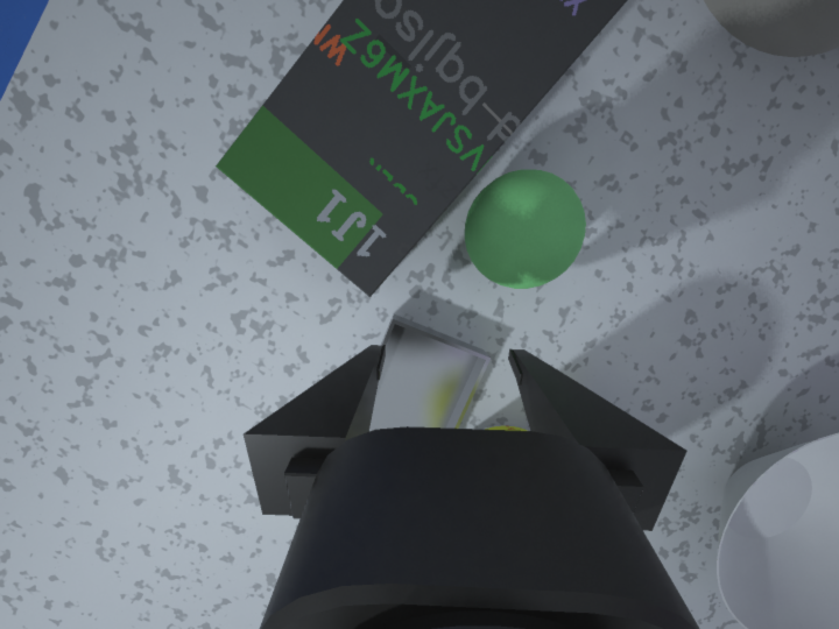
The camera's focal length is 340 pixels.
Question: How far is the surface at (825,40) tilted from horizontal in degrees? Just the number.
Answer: 89

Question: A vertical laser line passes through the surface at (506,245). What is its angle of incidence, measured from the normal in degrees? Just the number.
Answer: 36

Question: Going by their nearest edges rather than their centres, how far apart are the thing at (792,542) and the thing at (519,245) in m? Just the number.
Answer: 0.158

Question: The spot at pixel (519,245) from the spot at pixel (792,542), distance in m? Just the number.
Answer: 0.298

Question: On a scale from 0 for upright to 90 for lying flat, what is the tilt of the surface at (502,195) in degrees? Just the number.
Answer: 40

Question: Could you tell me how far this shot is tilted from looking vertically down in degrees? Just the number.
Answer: 11

